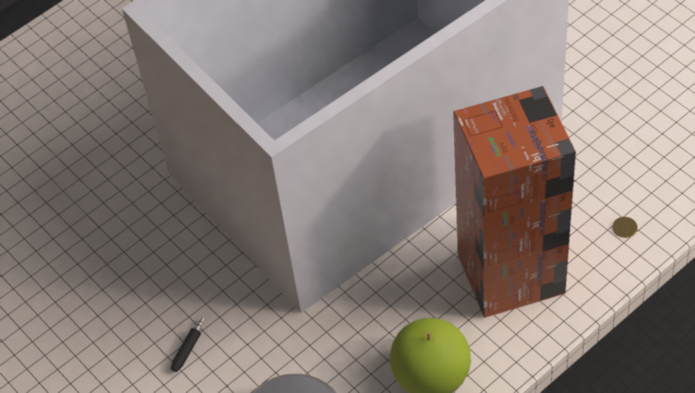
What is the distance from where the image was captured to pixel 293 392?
48.45 inches

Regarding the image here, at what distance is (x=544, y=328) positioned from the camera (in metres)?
1.288

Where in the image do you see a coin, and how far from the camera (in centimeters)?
[624,227], 133.8 centimeters

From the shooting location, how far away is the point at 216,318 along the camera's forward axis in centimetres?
131.7

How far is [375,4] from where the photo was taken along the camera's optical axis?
4.718 feet

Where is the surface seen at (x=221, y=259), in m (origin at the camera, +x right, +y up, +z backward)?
(-0.110, -0.055, -1.352)

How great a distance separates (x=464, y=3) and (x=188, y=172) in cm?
29.3

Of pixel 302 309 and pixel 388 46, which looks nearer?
pixel 302 309

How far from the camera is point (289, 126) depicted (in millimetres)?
1430

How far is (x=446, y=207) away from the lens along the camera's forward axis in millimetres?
1363

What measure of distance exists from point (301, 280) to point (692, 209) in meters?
0.350

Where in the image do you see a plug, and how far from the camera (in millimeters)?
[186,347], 1292 millimeters

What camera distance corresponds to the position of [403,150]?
4.110ft

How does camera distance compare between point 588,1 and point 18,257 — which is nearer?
point 18,257

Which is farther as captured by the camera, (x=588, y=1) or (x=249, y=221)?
(x=588, y=1)

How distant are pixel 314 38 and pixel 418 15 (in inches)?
5.27

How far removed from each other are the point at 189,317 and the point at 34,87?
313 millimetres

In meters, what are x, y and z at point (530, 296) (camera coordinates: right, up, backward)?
(0.153, -0.084, -1.292)

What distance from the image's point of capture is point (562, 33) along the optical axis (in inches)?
51.23
